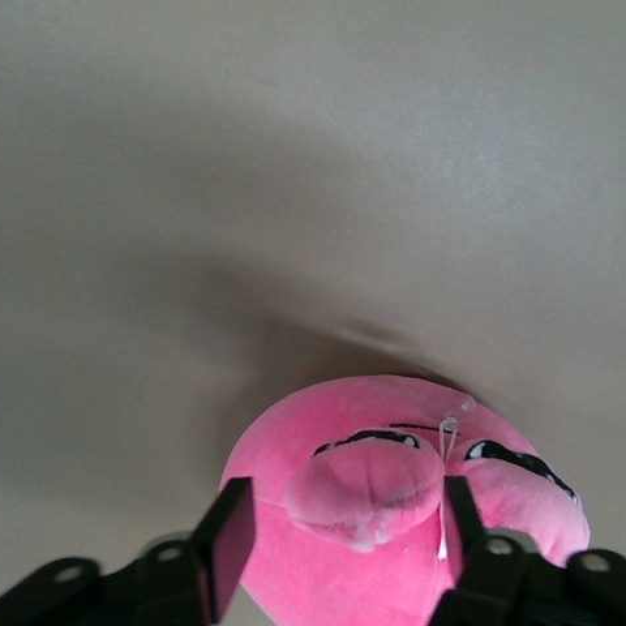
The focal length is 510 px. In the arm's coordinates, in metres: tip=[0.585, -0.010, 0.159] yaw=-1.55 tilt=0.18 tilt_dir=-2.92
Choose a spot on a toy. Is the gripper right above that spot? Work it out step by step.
Toy: at (347, 459)
Spot straight below the gripper: (348, 498)
Gap right in the image ≈ 0.000 m
Gap up in the image ≈ 0.008 m
Image right, in the arm's axes = (cos(yaw), sin(yaw)) = (cos(-1.55), sin(-1.55)) = (0.021, -1.000)
Image up, in the arm's axes = (-sin(yaw), cos(yaw)) = (1.000, 0.021)
Move = gap right × image right + gap up × image up = 0.000 × (0.021, -1.000) + 0.008 × (1.000, 0.021) = (0.008, 0.000) m
Goal = tip + move = (0.585, -0.010) + (0.008, 0.000) = (0.593, -0.010) m
Distance to move = √(0.008² + 0.000²) = 0.008 m
Lined up (within 0.02 m)? 0.008 < 0.02, so yes
